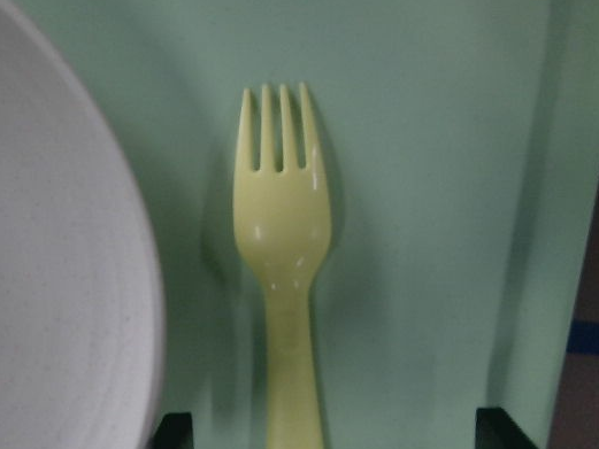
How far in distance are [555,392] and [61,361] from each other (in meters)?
0.142

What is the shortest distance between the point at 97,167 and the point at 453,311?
0.347ft

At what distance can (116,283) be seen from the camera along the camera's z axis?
0.144m

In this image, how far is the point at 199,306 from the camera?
0.152 m

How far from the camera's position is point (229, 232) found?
150 millimetres

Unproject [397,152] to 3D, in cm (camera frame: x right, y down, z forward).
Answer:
(2.7, -2.0, 14.8)

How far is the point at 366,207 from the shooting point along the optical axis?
15.0 centimetres

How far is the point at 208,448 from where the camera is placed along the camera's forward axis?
157mm

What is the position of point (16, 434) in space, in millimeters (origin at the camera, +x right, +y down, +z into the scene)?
(-82, 61, 152)

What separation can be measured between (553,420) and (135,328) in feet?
0.407

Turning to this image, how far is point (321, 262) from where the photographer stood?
14.9 cm

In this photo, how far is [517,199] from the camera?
0.489 ft

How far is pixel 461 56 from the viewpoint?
14.5 centimetres

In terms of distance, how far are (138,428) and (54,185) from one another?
0.222ft

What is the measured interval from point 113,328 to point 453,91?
0.113 metres

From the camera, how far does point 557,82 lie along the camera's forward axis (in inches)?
5.71

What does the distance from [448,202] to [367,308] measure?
3.8 centimetres

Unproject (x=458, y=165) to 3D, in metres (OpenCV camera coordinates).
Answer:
(0.044, -0.016, 0.148)
